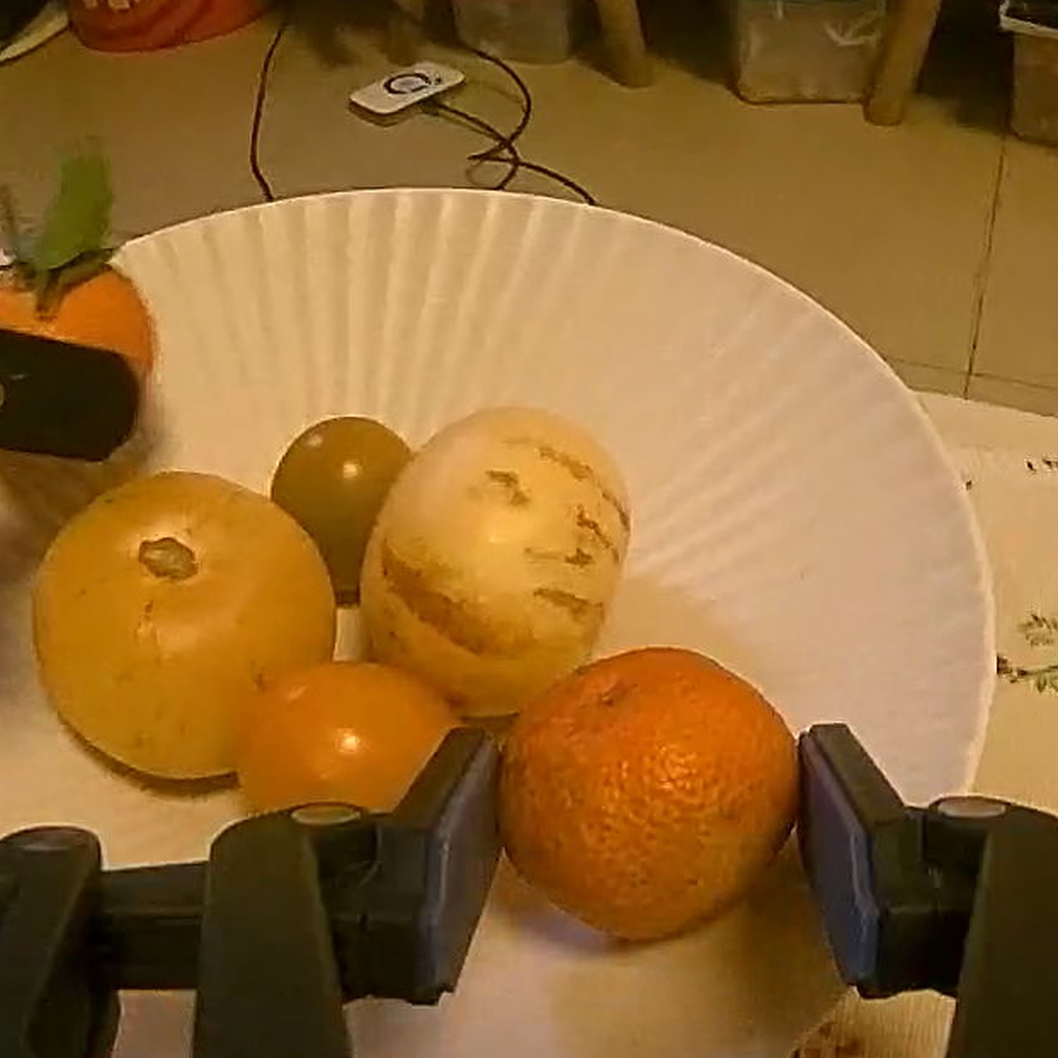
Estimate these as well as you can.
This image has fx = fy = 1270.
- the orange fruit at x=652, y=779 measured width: 3.3 cm
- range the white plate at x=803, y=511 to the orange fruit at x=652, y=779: 9.1 cm
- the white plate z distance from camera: 21.5 cm
